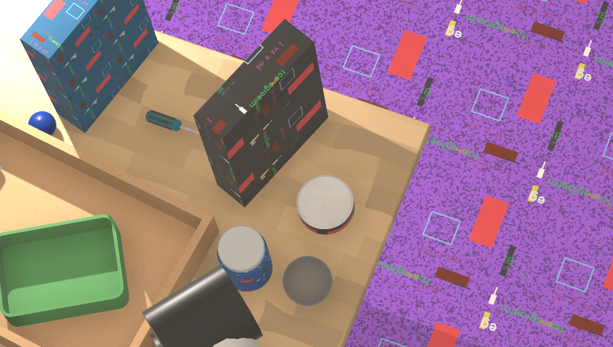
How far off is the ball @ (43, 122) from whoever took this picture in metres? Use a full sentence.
The z-distance from the camera to the ball @ (43, 122) is 3.34 m.

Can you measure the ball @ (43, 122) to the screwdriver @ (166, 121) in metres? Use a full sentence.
Going straight from the ball @ (43, 122) to the screwdriver @ (166, 121) covers 0.19 m.

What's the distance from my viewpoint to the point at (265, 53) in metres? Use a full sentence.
From the look of it, the point at (265, 53) is 3.08 m from the camera.

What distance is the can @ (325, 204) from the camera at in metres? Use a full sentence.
The z-distance from the camera to the can @ (325, 204) is 3.27 m.

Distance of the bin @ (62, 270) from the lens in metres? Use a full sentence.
Relative to the camera, the bin @ (62, 270) sits at a depth of 3.30 m.

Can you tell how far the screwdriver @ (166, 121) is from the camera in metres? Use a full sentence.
The z-distance from the camera to the screwdriver @ (166, 121) is 3.35 m.

